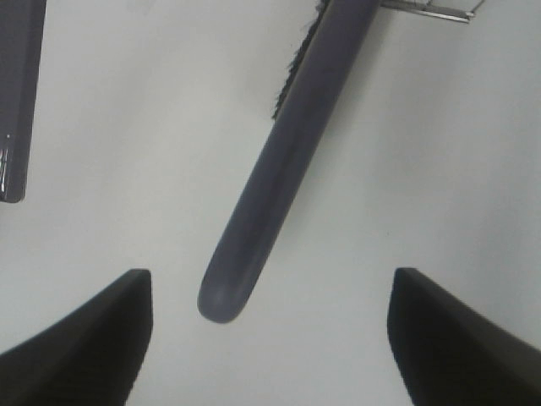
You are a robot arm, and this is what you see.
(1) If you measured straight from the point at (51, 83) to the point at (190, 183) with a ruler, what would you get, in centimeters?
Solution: 13.7 centimeters
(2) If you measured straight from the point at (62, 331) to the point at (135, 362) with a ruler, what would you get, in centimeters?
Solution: 2.7 centimeters
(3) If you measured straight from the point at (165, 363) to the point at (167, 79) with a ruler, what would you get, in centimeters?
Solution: 23.4 centimeters
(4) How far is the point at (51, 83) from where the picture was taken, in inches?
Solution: 13.6 inches
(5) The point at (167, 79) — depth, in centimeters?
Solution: 34.9 centimeters
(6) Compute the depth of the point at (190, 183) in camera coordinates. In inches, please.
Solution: 13.8 inches
